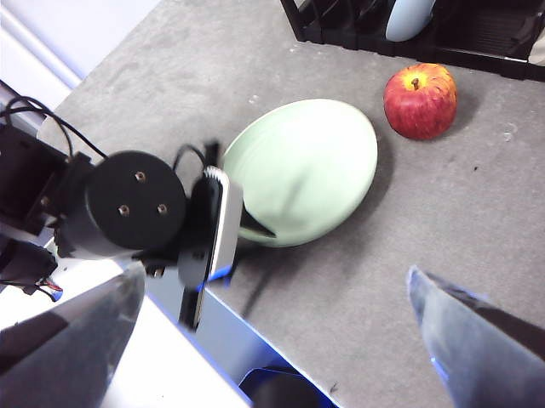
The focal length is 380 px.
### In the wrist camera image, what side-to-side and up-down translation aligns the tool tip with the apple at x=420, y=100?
0.136 m to the right / 0.030 m up

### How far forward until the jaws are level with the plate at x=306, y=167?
Approximately 0.329 m

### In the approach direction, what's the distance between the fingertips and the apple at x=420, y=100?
Approximately 0.264 m

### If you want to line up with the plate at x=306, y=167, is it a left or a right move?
Right

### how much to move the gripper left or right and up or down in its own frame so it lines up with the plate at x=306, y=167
0.034 m to the right / 0.054 m down

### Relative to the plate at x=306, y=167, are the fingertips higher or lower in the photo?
Lower

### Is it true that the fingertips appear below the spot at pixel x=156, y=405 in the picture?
No

